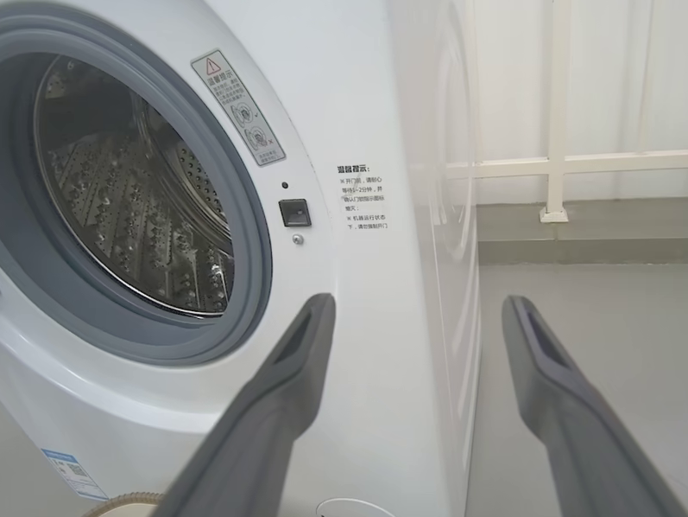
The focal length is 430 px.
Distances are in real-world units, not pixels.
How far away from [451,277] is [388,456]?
0.188m

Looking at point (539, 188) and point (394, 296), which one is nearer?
point (394, 296)

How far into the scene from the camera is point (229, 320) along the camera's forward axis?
40.9 centimetres

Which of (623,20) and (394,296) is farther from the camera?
(623,20)

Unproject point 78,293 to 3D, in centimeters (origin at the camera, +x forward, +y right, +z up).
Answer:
(52.3, -29.9, -4.0)

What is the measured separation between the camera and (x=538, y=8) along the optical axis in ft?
3.276

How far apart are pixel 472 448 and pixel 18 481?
79.5cm

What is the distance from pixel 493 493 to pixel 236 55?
0.607m

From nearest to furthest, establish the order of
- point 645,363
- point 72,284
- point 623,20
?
point 72,284, point 645,363, point 623,20

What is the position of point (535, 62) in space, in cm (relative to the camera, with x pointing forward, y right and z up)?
(105.2, 49.1, 50.8)

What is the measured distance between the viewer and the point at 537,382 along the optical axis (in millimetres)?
76

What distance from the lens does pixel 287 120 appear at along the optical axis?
30.2cm

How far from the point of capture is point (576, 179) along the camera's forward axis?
1.197 metres

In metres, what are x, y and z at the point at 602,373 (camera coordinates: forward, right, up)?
(0.712, 0.468, -0.209)

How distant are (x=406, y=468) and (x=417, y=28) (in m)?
0.386

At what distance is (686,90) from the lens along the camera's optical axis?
940 millimetres

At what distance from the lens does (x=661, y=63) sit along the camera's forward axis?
94.0 centimetres

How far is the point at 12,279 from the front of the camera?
500mm

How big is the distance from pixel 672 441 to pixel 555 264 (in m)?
0.578

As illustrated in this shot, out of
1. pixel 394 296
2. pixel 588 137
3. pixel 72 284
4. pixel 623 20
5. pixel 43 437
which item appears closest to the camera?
pixel 394 296

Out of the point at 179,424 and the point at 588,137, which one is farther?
the point at 588,137

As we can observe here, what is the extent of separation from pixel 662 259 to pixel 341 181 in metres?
1.044

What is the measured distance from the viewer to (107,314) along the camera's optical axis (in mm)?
521
